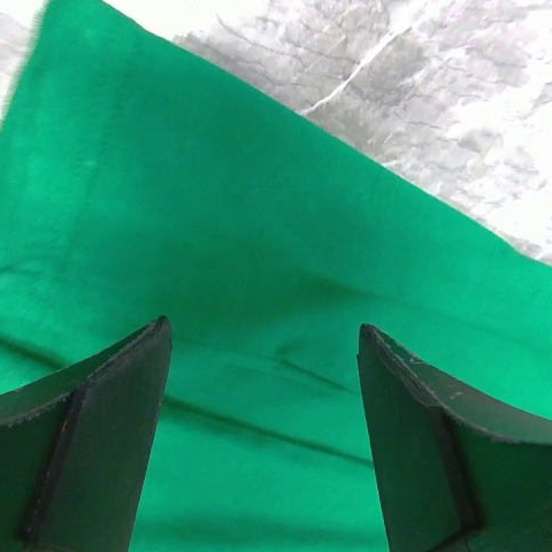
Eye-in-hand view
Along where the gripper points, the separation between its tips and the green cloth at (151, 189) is 43 mm.
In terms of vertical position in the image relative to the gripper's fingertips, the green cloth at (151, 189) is further up.
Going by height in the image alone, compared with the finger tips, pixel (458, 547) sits lower.
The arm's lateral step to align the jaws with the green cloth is 40 mm left.
